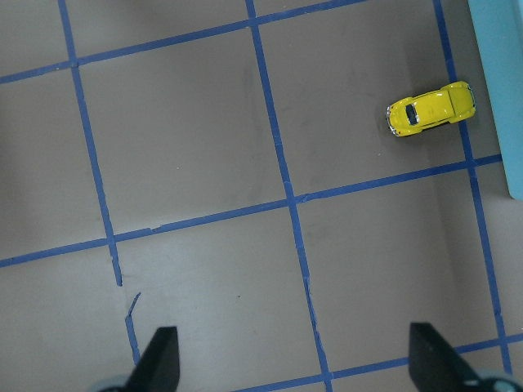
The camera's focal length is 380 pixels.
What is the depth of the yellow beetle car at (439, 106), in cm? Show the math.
Actual size ≈ 10.9 cm
Edges: (388, 123), (473, 96)
Apparent size = √((473 − 388)² + (123 − 96)²) = 89 px
Depth = focal length × actual size / apparent size = 380 × 10.9 / 89 = 46.5 cm
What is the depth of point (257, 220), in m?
0.50
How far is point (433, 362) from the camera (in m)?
0.12
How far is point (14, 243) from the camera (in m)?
0.51
